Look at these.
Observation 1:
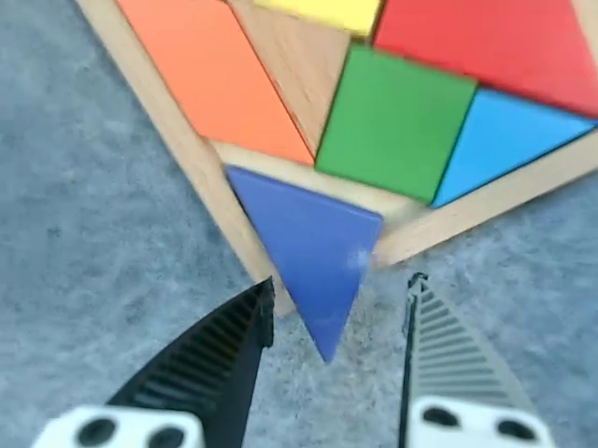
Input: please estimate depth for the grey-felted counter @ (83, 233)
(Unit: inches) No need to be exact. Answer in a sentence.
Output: That's 5 inches.
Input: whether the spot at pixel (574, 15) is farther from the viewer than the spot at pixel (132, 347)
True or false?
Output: false
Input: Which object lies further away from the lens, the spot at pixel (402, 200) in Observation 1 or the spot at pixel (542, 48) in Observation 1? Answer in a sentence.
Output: The farther one is the spot at pixel (402, 200) in Observation 1.
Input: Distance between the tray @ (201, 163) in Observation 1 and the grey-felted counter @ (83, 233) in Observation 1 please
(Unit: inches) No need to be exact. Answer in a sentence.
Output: It's about 2 inches.
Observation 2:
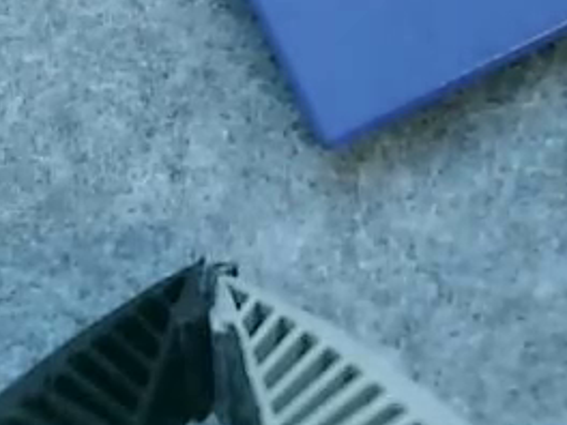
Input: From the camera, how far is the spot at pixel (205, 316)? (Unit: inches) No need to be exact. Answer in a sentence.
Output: The camera is 5 inches from the spot at pixel (205, 316).
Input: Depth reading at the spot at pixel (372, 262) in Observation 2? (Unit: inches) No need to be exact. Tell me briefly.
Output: About 5 inches.
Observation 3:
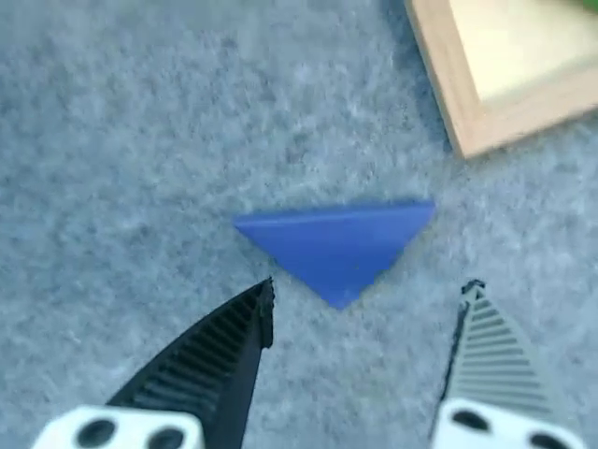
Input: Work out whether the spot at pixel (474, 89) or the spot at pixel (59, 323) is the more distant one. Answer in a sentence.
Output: The spot at pixel (59, 323) is further.
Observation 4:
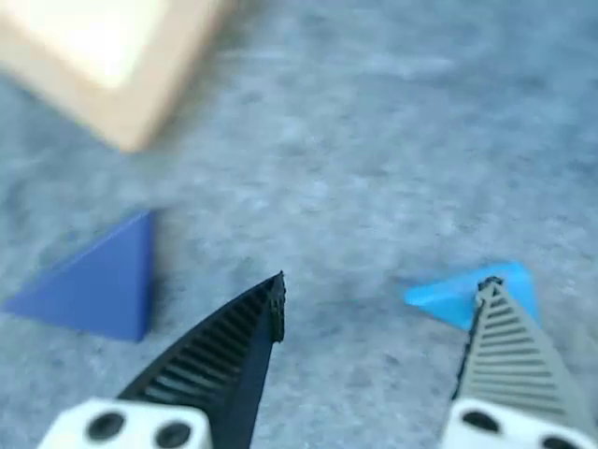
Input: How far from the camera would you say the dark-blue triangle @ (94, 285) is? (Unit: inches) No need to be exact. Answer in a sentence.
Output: I'd say 5 inches.
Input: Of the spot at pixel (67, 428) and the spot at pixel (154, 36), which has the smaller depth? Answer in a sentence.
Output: The nearer one is the spot at pixel (67, 428).
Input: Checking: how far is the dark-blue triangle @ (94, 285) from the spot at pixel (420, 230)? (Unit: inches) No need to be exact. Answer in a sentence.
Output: I get 4 inches.
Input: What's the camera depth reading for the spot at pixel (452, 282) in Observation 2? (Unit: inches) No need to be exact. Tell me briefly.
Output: 5 inches from the camera.
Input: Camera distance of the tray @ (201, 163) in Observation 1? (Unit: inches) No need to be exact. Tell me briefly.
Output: About 5 inches.
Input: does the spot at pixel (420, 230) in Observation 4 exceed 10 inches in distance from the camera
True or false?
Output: false
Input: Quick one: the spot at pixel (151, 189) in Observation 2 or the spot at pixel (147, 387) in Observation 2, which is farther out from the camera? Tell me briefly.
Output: the spot at pixel (151, 189) in Observation 2
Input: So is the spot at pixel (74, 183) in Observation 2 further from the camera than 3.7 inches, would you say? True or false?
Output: true
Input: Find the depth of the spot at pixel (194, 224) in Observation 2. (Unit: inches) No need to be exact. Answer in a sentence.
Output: It's roughly 5 inches from the lens.
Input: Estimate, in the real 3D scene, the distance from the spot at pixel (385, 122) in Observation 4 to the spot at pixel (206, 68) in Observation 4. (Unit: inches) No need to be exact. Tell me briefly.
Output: Estimated: 2 inches.
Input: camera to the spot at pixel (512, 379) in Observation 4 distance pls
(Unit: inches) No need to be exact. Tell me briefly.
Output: 3 inches.
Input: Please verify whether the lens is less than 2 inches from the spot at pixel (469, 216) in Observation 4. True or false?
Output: false
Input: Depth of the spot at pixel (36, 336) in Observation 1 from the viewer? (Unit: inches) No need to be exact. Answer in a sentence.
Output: I'd say 6 inches.
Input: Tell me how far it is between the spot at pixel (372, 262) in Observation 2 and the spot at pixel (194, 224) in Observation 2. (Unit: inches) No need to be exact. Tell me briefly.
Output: About 1 inch, straight-line.
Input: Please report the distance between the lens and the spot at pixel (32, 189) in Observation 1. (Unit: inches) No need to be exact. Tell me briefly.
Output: Roughly 5 inches from the viewpoint.
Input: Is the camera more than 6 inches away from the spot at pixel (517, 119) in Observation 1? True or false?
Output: false
